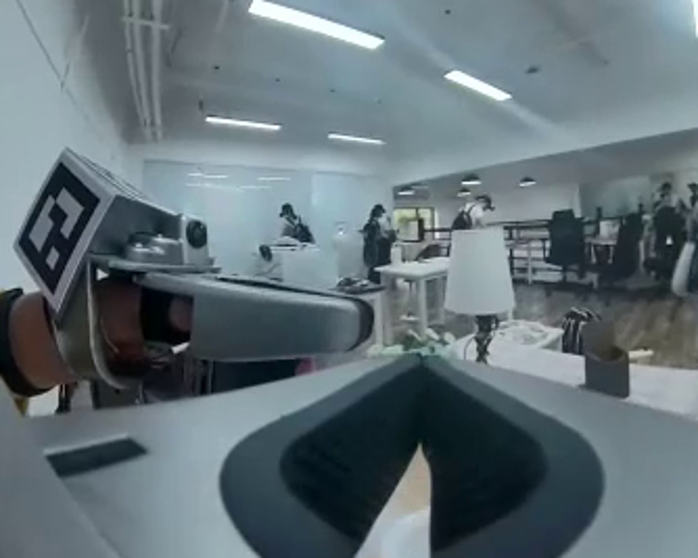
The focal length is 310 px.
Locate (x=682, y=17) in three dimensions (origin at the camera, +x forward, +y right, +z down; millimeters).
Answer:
(1335, 3419, -2554)

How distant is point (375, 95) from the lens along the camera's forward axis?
489.6 cm

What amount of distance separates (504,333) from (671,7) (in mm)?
3694

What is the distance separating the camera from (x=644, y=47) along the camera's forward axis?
80.23 inches

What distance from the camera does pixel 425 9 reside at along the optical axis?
244.7 centimetres

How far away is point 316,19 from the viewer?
1913 mm

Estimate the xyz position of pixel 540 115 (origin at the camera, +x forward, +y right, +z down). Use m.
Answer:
(3.735, 2.863, -2.393)

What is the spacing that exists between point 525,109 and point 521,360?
4787 millimetres

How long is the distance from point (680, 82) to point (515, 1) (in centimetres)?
241.8

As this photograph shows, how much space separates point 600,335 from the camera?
0.56 metres

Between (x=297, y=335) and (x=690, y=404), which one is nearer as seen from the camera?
(x=297, y=335)

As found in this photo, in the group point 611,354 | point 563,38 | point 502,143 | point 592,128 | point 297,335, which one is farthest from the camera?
point 502,143

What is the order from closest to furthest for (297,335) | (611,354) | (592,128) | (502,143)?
(297,335)
(611,354)
(592,128)
(502,143)

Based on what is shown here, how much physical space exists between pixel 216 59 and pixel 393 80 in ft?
8.89

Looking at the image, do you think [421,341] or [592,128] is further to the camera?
[592,128]

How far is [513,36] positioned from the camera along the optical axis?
2615 millimetres

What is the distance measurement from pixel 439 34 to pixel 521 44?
107.6 cm

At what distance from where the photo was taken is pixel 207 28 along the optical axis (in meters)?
3.00

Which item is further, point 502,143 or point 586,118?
point 502,143

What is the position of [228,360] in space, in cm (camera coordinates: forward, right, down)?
(14.5, -5.3, 3.7)

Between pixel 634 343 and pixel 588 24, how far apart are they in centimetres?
336.1

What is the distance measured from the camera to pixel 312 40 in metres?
3.31

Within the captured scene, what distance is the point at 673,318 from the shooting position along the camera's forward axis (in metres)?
2.12
